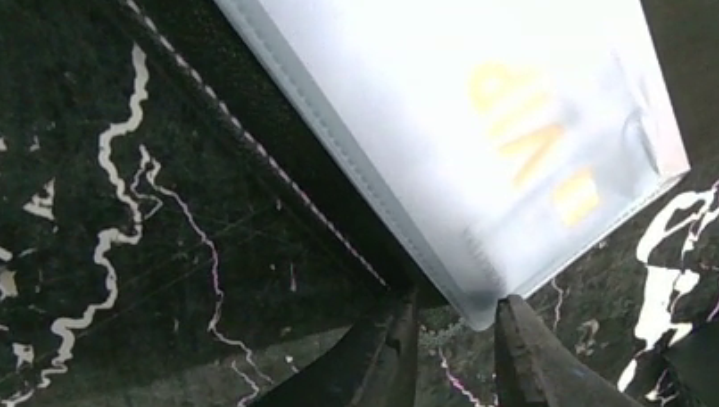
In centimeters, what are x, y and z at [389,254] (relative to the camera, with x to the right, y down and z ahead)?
(0.6, 0.9, 14.5)

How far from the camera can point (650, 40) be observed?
0.121 meters

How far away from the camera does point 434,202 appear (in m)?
0.128

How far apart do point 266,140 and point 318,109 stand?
0.013 metres

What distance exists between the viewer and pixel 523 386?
0.096 meters

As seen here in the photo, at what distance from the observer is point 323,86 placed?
111 mm

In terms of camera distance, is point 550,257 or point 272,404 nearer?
point 272,404

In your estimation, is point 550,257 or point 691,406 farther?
point 691,406

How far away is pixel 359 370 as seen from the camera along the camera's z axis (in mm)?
102

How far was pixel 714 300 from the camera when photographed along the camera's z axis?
19.3cm

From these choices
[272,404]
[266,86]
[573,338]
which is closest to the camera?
[272,404]

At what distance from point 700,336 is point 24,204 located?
0.540ft

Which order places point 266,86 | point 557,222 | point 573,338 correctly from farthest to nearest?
point 573,338 > point 557,222 > point 266,86

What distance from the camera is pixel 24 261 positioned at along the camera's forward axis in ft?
0.400

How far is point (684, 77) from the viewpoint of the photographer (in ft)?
0.418

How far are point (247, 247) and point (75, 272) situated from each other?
0.026 meters

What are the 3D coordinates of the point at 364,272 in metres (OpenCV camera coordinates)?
(0.002, 0.013, 0.145)

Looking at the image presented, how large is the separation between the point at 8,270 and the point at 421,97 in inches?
2.62

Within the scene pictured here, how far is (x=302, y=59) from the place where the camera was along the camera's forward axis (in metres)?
0.108

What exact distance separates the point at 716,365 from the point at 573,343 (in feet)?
0.140

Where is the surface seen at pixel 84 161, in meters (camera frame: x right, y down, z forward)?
(-0.038, -0.006, 0.115)

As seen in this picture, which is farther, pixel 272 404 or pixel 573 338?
pixel 573 338

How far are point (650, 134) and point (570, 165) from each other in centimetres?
1.7
